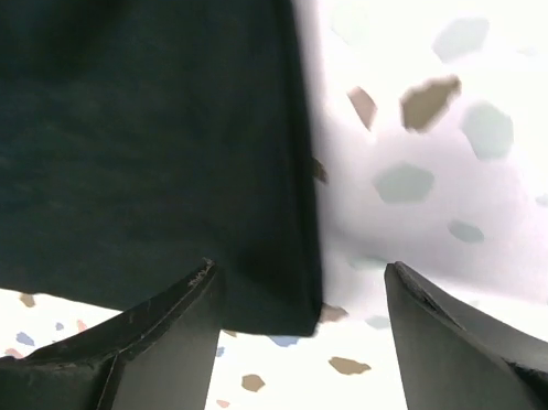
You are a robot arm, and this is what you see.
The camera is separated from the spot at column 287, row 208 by 15.7 centimetres.
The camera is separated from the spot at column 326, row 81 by 13.9 centimetres.
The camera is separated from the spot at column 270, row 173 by 15.3 centimetres.
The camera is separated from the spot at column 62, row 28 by 15.0 centimetres.
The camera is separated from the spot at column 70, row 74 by 16.4 centimetres.
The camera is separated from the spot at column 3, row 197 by 21.0 centimetres.
